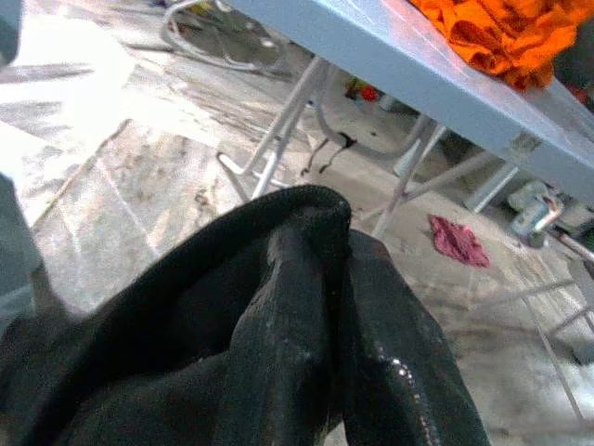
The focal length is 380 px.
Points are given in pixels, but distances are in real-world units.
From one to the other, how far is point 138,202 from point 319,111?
1.789 feet

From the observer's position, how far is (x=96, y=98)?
1.222 m

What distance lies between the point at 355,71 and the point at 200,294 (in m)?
0.325

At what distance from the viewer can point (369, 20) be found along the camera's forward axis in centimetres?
38.2

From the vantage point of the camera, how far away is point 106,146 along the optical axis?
1.108 metres

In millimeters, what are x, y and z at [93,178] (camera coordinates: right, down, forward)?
(-557, -117, 1017)

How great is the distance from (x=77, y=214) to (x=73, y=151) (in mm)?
224

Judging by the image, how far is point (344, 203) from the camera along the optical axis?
0.090 metres

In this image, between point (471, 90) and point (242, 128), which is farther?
point (242, 128)

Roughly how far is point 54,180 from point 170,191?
287 mm

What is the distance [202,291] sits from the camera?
0.385 feet

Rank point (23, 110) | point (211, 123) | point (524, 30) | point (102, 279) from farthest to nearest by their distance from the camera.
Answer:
point (211, 123)
point (23, 110)
point (102, 279)
point (524, 30)

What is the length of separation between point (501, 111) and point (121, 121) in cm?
114.1

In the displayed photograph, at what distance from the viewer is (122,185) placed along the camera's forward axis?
1044 millimetres

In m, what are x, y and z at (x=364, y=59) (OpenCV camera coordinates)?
(0.063, -0.159, 0.369)

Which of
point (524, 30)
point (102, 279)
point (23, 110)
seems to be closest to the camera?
point (524, 30)

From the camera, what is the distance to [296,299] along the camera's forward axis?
0.215ft

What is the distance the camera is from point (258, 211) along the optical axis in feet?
0.353

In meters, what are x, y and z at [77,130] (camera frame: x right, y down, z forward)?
(-0.651, -0.269, 1.102)

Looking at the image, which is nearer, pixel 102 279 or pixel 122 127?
pixel 102 279

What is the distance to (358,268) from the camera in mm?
75

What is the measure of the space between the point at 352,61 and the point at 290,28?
0.067 meters

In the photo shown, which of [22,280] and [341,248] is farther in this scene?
[22,280]
